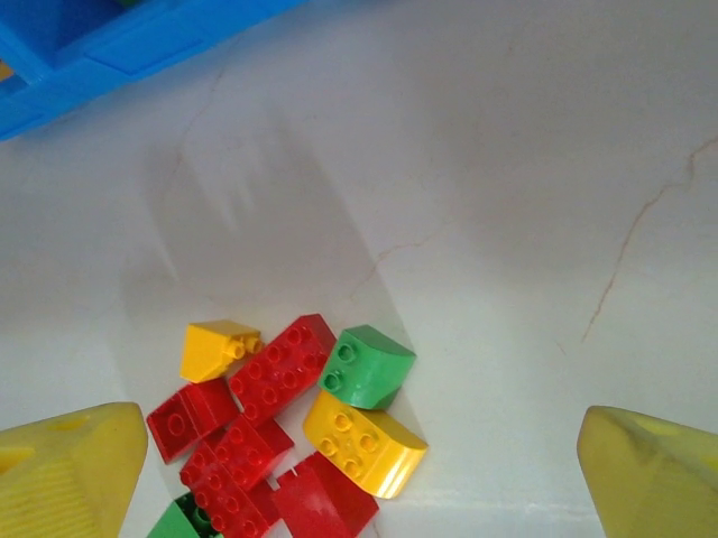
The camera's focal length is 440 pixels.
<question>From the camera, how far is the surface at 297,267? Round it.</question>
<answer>about 26 centimeters</answer>
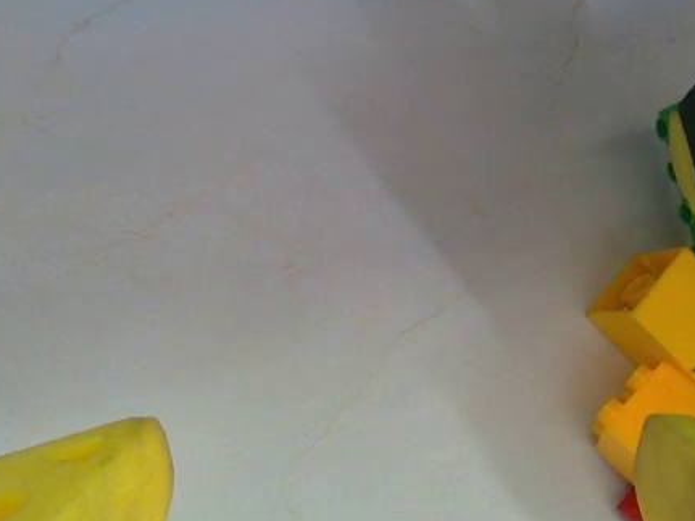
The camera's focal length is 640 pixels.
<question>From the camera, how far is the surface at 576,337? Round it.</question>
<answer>about 23 centimeters</answer>
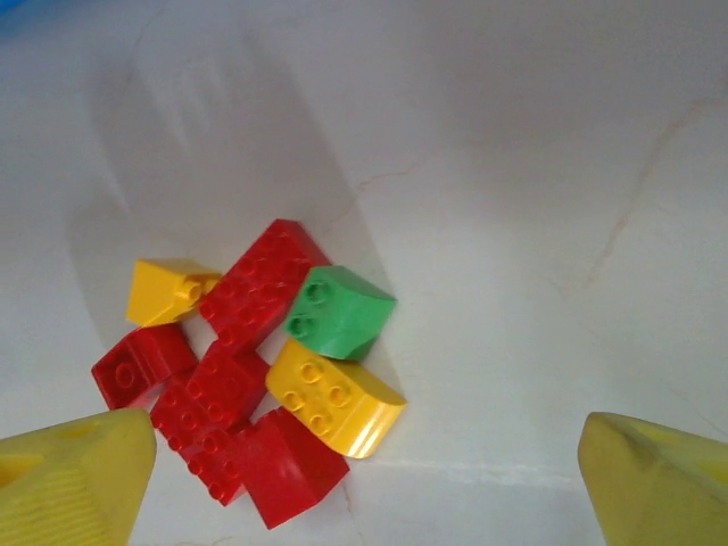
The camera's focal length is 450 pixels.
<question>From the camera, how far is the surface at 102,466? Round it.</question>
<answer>about 8 centimeters</answer>
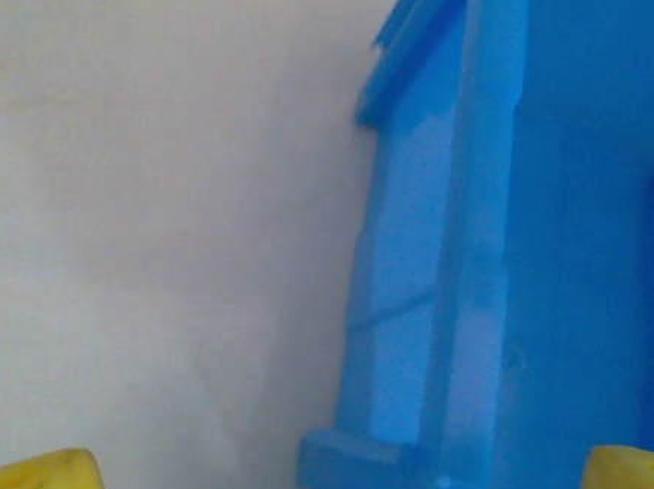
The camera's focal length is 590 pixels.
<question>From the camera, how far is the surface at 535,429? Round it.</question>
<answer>about 22 centimeters</answer>
